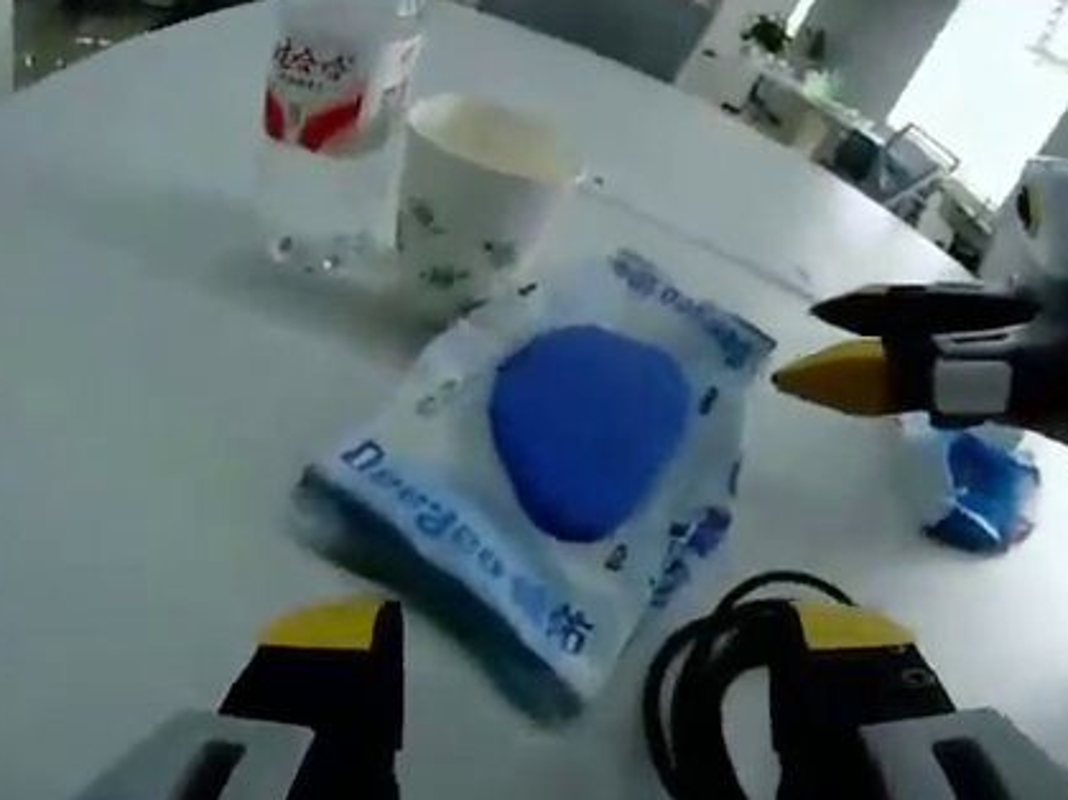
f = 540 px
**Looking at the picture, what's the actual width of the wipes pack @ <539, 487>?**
12.7 centimeters

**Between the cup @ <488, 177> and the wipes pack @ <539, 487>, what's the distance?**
10.9 centimeters

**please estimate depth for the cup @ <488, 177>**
17.8 centimeters

